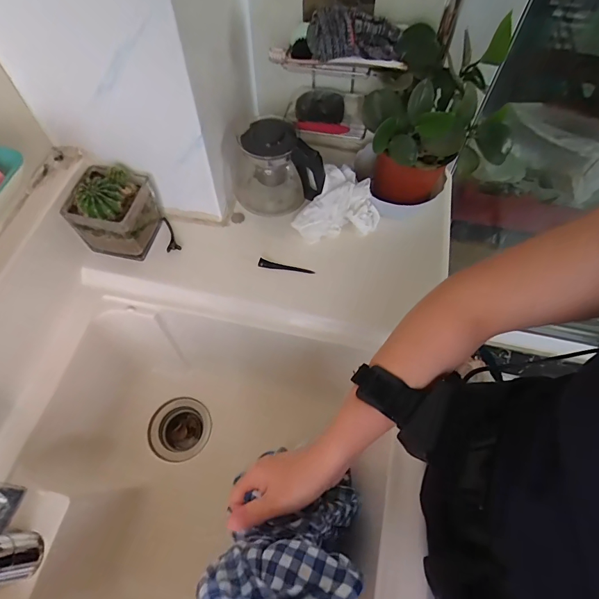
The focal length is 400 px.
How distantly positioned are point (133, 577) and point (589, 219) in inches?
27.97

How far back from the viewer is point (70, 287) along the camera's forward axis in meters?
0.60

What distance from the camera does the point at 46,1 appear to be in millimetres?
438

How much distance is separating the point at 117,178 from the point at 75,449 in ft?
1.34

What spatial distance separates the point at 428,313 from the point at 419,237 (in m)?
0.30

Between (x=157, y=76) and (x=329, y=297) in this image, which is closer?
(x=157, y=76)

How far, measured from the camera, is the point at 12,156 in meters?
0.42

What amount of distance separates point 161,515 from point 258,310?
1.240 ft

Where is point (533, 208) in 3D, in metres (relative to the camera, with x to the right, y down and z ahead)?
(0.677, -0.264, 1.147)

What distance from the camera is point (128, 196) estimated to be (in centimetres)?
56.4

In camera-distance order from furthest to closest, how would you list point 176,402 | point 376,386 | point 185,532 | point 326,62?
point 176,402 → point 185,532 → point 326,62 → point 376,386

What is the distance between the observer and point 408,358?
0.39m

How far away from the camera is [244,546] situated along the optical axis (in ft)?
1.11

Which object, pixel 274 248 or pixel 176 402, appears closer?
pixel 274 248

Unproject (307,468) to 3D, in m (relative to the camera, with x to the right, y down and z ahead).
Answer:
(0.007, 0.159, 0.372)

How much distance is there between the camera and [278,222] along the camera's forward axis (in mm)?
632

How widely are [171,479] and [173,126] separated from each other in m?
0.56

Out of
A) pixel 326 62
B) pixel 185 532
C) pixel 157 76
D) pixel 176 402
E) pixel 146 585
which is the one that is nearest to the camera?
pixel 157 76

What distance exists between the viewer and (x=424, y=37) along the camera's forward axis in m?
0.52

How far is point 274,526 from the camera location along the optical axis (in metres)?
0.37

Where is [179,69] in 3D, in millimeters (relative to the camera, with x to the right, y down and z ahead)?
(-133, -256, 440)

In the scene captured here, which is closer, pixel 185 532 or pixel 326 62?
pixel 326 62

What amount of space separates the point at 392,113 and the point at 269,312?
0.32 m
